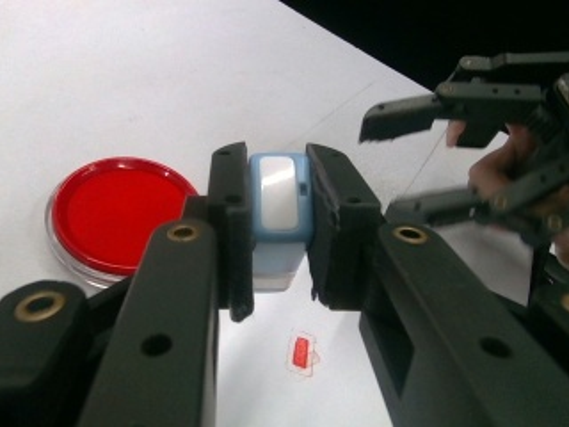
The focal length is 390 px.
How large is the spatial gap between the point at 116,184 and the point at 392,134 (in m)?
0.153

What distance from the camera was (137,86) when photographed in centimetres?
28.2

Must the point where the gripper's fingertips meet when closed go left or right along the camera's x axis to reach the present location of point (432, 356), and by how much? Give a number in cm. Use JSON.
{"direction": "right", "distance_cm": 2.7}

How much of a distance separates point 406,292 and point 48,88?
272 millimetres

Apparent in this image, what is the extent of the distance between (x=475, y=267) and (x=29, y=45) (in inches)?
14.32

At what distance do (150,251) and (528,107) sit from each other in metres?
0.212

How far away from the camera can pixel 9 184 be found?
191 mm

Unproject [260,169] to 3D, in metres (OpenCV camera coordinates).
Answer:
(-0.007, -0.012, 0.105)

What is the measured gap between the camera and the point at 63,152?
0.710 ft

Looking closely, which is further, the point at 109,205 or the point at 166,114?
the point at 166,114

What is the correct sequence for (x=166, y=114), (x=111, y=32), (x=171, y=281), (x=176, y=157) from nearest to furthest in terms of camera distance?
(x=171, y=281) < (x=176, y=157) < (x=166, y=114) < (x=111, y=32)

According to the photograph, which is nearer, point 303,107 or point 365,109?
point 303,107

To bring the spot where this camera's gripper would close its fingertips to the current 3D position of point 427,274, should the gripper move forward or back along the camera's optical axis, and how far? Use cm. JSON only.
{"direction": "back", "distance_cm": 3.9}

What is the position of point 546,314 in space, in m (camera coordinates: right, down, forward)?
(0.042, 0.016, 0.065)

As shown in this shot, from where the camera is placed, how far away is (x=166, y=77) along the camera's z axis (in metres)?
0.303

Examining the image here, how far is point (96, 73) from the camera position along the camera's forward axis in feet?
0.898

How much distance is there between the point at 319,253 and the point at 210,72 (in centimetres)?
27.9

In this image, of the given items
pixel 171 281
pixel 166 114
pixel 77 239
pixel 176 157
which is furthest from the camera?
pixel 166 114

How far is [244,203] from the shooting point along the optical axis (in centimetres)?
8.5

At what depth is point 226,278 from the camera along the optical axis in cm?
8.8

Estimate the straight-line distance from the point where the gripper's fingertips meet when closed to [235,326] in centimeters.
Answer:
10.2

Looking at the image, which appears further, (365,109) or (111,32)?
(365,109)

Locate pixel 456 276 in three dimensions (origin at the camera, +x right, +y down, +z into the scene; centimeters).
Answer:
(2.9, 1.1, 6.9)

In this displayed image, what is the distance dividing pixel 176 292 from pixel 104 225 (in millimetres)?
140

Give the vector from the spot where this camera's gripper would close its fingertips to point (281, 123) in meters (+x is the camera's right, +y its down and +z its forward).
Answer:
(0.003, -0.069, 0.210)

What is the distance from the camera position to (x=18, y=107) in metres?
0.226

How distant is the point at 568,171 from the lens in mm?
186
